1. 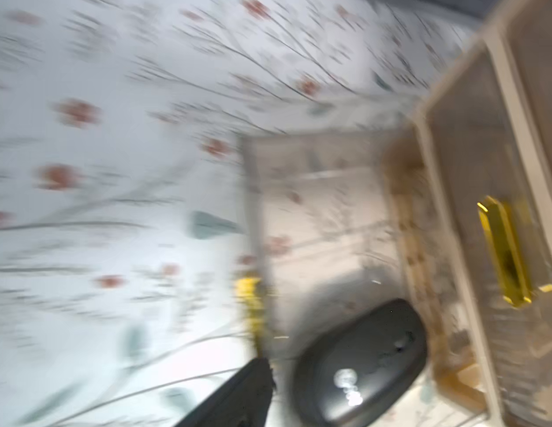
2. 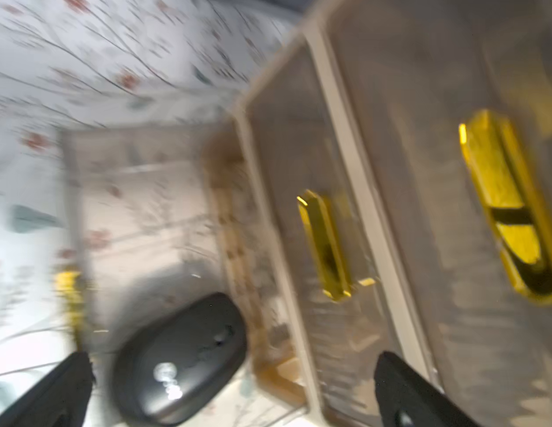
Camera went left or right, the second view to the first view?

left

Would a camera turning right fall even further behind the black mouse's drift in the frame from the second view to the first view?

no

